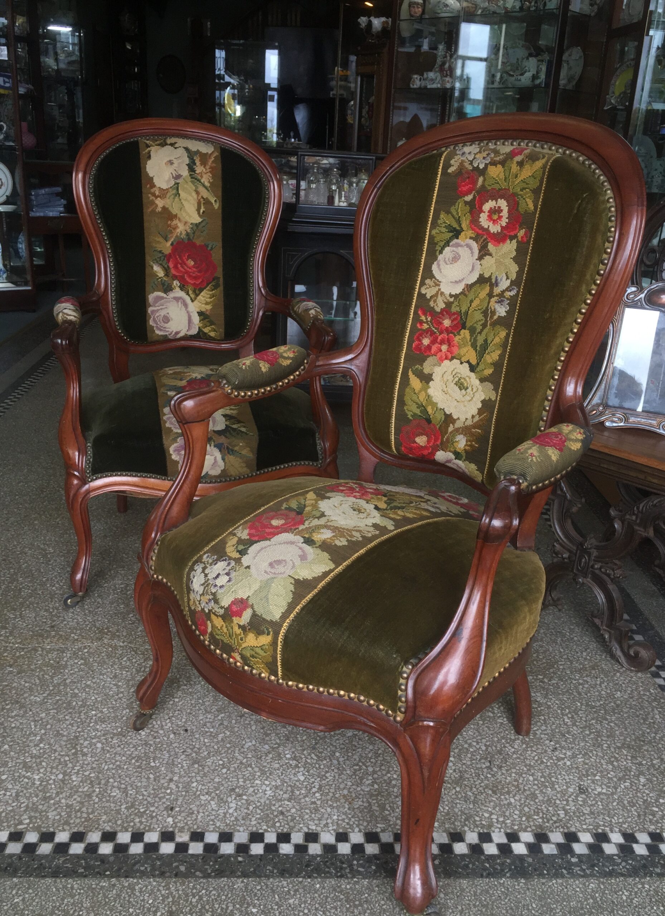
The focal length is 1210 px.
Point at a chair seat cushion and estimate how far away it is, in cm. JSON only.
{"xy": [340, 581], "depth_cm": 167.1}
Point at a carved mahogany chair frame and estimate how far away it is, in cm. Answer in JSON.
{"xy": [202, 345], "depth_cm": 252.2}
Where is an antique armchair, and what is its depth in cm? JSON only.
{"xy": [177, 298], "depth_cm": 247.9}
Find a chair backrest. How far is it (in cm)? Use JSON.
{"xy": [487, 282], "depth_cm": 189.8}
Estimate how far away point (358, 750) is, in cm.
197.7
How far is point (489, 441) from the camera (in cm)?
191.4
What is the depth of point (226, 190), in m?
2.44
